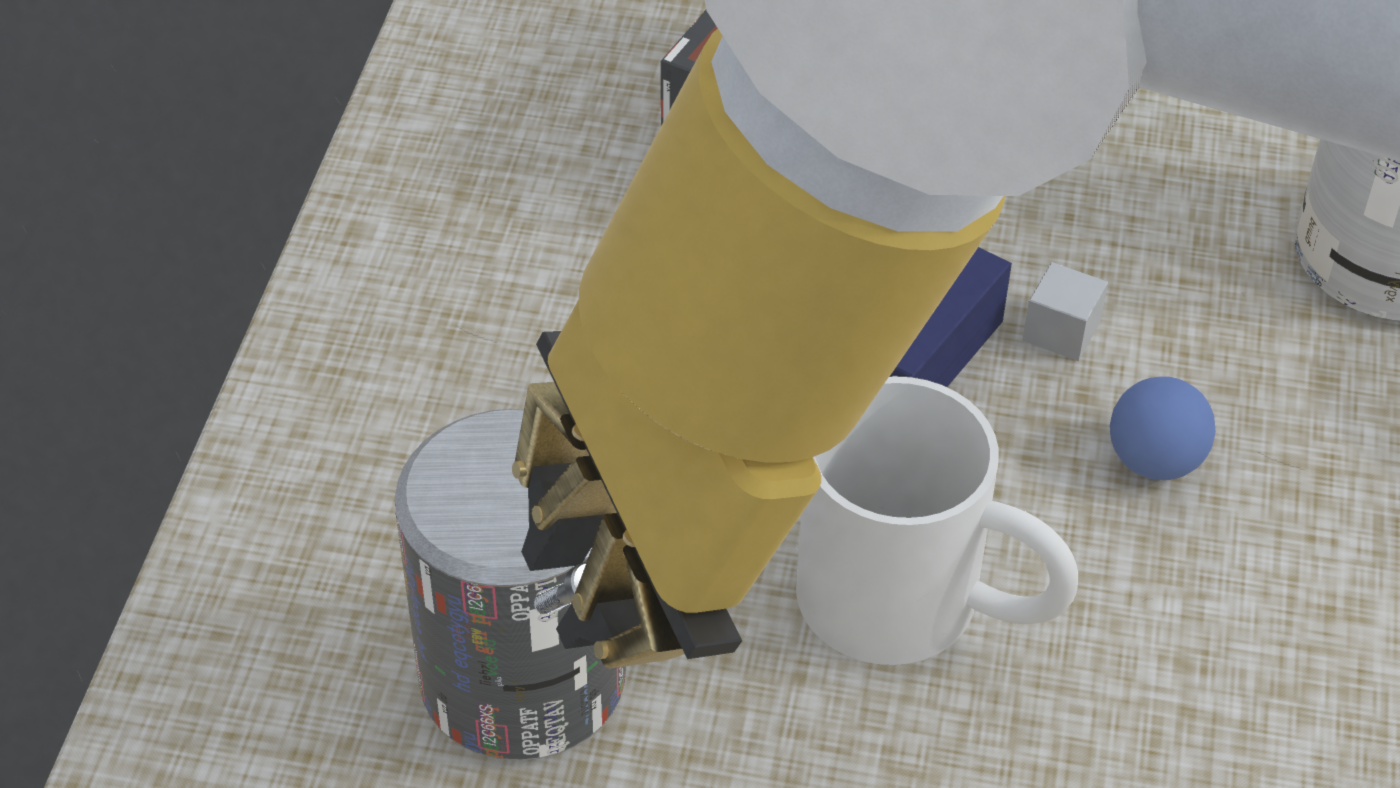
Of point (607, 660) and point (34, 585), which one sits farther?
point (34, 585)

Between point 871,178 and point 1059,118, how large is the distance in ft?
0.178

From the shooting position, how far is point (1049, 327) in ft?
3.175

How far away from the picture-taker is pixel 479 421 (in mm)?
805

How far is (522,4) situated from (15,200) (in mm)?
1114

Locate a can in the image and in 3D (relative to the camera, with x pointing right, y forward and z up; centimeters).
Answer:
[485,602], at (-6.9, 77.3, -6.7)

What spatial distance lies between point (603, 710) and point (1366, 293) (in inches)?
14.32

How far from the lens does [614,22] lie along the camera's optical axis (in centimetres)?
110.9

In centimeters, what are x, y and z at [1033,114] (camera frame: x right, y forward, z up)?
(6.3, 45.6, 5.3)

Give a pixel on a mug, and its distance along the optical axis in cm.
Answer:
(916, 563), 83.1 cm

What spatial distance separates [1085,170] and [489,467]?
36.8 centimetres

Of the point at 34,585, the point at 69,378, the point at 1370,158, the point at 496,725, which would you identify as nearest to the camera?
the point at 496,725

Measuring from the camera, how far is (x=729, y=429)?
54.6 centimetres

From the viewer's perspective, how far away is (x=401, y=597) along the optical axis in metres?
0.893

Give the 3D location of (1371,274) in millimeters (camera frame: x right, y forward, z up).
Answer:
(269, 969, 48)

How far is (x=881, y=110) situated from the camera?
18.72 inches

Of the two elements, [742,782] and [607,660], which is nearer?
[607,660]

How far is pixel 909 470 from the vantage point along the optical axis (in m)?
0.891

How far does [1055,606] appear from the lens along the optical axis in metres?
0.845
